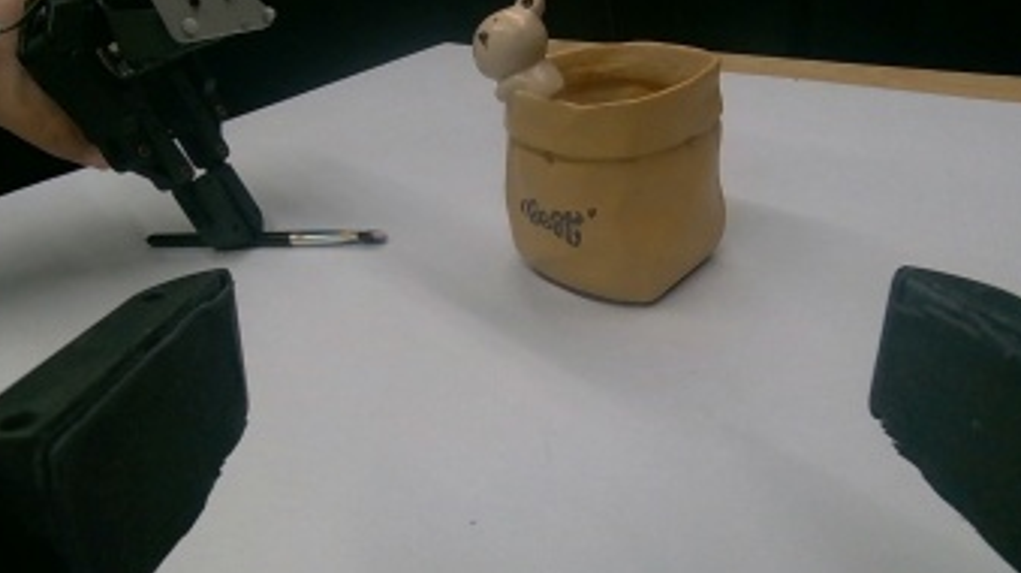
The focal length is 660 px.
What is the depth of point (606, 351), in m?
0.220
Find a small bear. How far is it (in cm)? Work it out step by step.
Location: (513, 40)
Edge pixels: (474, 57), (547, 40)
Span in pixels = √((547 − 474)² + (57 − 40)²) = 75 px
Physical span ≈ 2.6 cm
Depth = focal length × physical span / span in pixels = 660 × 2.6 / 75 = 22.9 cm
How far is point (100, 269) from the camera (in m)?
0.350
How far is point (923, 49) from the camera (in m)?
1.468
